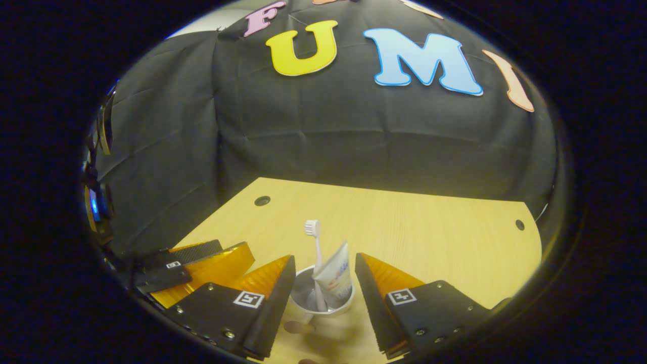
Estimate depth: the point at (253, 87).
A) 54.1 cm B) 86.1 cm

A

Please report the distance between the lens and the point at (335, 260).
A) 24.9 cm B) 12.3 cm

B

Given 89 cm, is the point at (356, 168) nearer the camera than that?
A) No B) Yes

B

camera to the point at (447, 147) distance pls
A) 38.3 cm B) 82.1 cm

A

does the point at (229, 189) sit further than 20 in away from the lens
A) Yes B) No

A

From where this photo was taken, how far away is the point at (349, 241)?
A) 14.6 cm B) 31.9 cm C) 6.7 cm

B

